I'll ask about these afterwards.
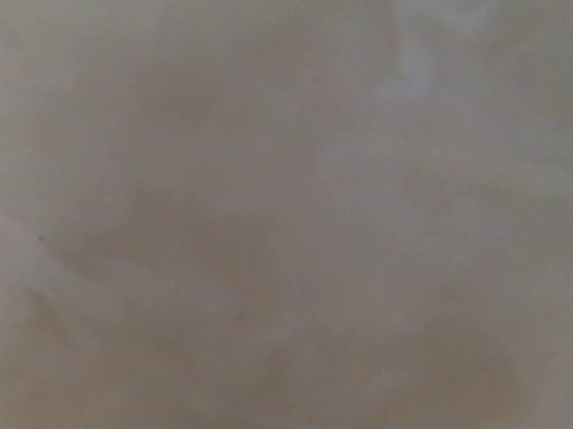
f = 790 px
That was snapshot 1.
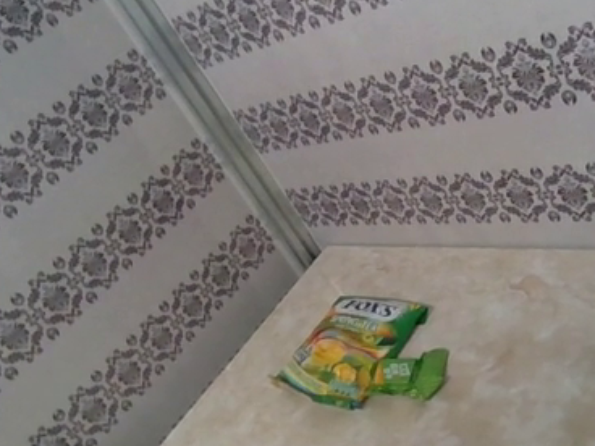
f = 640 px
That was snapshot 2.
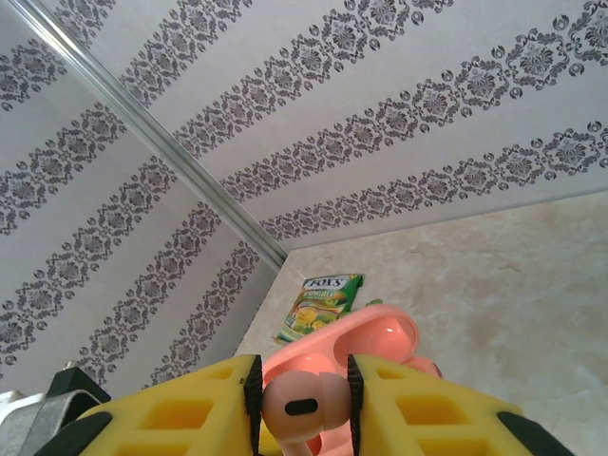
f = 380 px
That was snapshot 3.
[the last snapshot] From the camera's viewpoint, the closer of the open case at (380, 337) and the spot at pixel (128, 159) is the open case at (380, 337).
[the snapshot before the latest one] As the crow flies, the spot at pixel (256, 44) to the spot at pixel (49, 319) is forty centimetres.
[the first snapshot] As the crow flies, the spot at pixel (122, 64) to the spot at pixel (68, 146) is one centimetre.
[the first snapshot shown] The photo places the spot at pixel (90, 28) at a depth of seven centimetres.
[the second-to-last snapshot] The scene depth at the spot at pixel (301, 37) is seventy-one centimetres.
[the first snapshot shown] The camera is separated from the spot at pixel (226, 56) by eight centimetres.
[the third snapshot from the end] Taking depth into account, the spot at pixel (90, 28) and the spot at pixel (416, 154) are three centimetres apart.
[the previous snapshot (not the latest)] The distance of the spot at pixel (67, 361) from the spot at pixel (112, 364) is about six centimetres.
